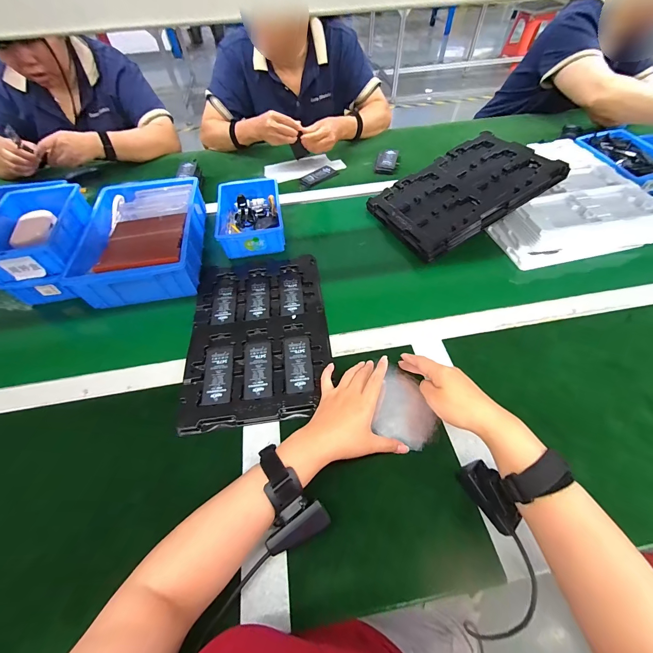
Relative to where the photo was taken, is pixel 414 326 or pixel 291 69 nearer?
pixel 414 326

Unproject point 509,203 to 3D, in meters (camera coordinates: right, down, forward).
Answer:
(0.355, -0.239, 0.577)

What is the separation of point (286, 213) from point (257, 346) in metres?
0.881

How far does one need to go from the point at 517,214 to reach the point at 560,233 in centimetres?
8.4

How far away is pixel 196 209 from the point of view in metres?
0.667

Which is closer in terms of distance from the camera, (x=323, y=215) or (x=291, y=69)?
(x=291, y=69)

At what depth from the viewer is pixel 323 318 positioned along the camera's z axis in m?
0.523

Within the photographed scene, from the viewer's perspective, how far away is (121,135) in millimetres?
829

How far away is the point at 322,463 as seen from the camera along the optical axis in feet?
1.109

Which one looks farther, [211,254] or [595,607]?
[211,254]

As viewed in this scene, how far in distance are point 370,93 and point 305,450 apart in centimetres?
104.2

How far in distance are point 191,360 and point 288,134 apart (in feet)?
2.069

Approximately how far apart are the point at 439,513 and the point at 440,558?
42 mm

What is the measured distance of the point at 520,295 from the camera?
0.702m

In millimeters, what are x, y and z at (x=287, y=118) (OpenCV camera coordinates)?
(-98, -524, 747)

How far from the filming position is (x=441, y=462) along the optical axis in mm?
379

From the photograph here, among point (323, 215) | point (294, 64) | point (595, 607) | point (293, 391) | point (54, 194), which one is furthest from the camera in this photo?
point (323, 215)

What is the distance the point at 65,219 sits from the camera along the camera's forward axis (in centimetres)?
55.0

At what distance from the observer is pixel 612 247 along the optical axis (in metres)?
0.609

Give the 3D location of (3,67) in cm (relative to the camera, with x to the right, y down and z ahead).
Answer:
(-88.8, -71.1, 81.4)

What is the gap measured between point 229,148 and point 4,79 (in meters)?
0.624

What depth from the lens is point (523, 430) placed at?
31.2cm

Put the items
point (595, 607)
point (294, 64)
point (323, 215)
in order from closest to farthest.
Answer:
point (595, 607) → point (294, 64) → point (323, 215)
